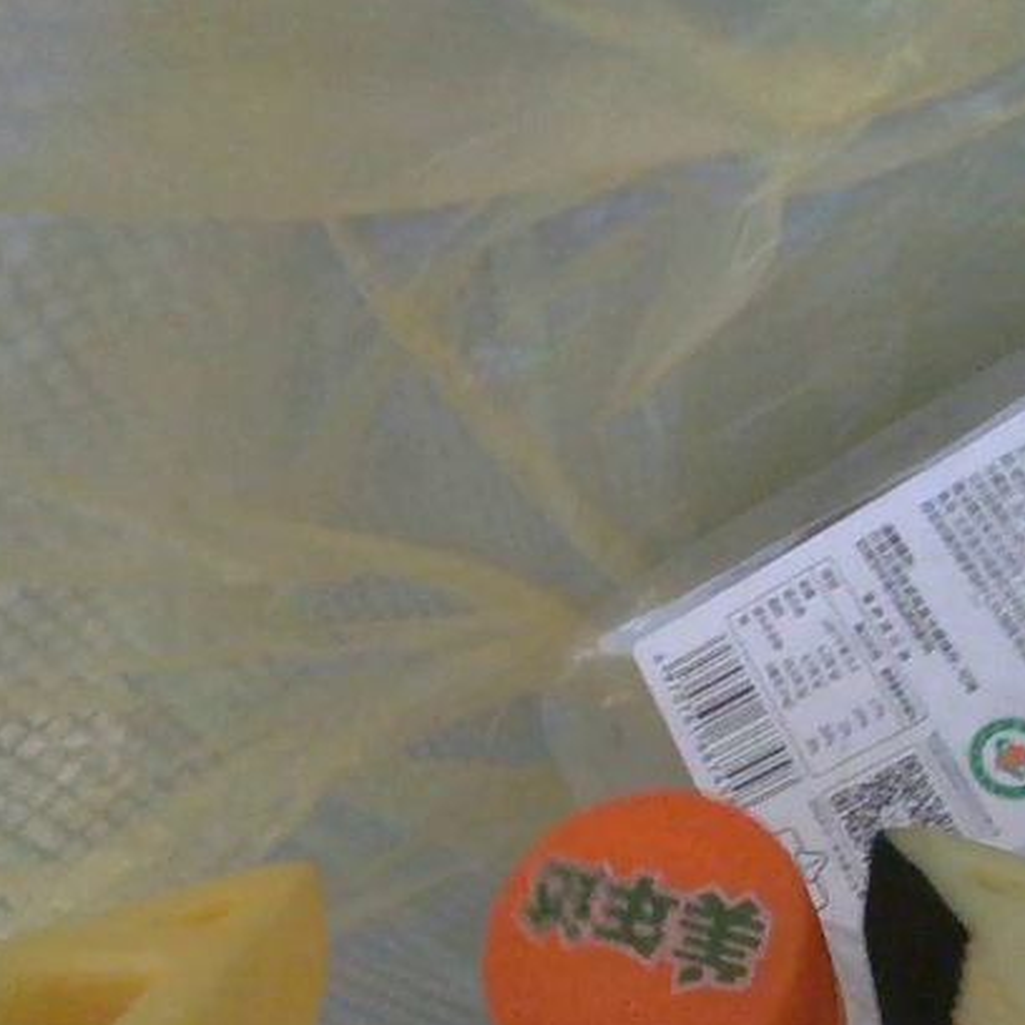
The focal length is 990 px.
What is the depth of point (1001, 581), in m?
0.159
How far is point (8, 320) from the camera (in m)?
0.074
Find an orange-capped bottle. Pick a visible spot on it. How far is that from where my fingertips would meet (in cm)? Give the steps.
Where the fingertips would meet: at (590, 882), depth ≈ 9.4 cm
Orange-capped bottle: at (659, 978), depth ≈ 8.8 cm
Ahead = object depth - fingertip depth = 8.8 - 9.4 = -0.6 cm
Right of the fingertips ≈ 0.6 cm
Down from the fingertips ≈ 0.7 cm
Distance = √(ahead² + right² + down²) = √((-0.6)² + 0.6² + 0.7²) = 1.1 cm
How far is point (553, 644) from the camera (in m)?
0.183
